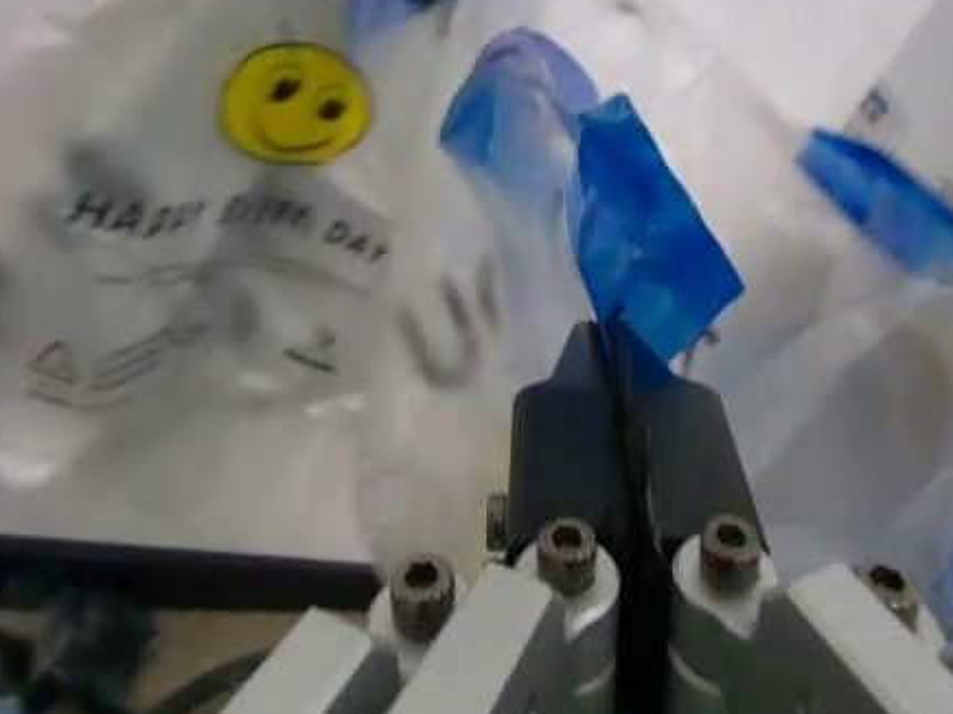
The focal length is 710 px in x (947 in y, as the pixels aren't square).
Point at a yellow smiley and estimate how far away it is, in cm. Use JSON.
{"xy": [294, 106], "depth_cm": 37.7}
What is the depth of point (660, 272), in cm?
13.3
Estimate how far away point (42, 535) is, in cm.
49.0
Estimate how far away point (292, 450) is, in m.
0.562
